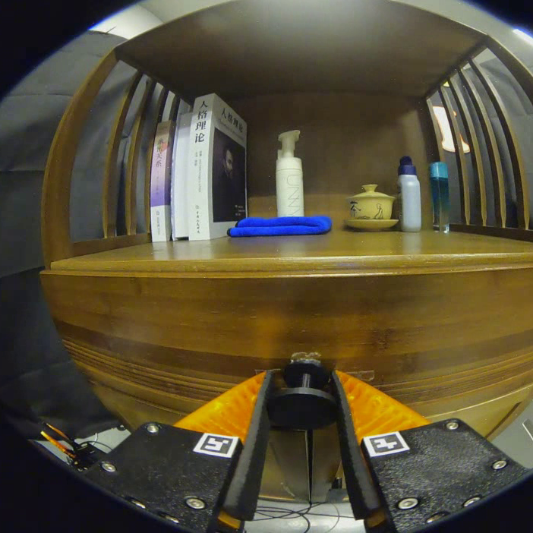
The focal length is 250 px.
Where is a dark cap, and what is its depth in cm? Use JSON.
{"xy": [408, 168], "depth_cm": 34.0}
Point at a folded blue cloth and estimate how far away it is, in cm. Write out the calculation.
Position in the image: (281, 226)
Edge pixels: (230, 228), (331, 224)
Size in pixels = sqrt((331 - 230)^2 + (228 - 224)^2) = 101 px
Real size: about 14.6 cm
Depth = focal length * real size / size in pixels = 250 * 14.6 / 101 = 36.1 cm
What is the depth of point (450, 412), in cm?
15.0
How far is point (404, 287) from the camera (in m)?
0.143
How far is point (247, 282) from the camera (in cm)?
15.0
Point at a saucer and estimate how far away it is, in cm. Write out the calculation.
Position in the image: (371, 225)
Edge pixels: (346, 224), (394, 224)
Size in pixels = 394 - 346 = 48 px
Real size: about 7.4 cm
Depth = focal length * real size / size in pixels = 250 * 7.4 / 48 = 38.5 cm
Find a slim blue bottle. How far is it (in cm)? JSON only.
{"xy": [439, 196], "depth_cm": 36.6}
